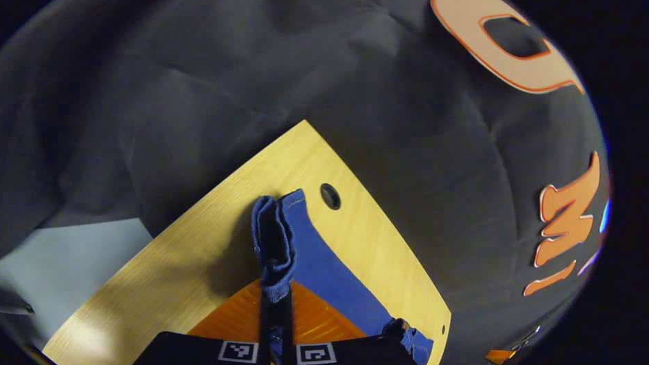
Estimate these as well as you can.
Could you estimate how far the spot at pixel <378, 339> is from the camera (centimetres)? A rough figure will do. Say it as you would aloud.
seven centimetres

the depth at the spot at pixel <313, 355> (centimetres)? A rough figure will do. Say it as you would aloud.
six centimetres

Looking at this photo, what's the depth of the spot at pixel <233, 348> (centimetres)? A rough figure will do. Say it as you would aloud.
five centimetres

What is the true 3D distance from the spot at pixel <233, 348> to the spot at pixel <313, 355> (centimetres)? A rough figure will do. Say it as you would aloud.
three centimetres

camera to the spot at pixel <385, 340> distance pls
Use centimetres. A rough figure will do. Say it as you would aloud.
six centimetres

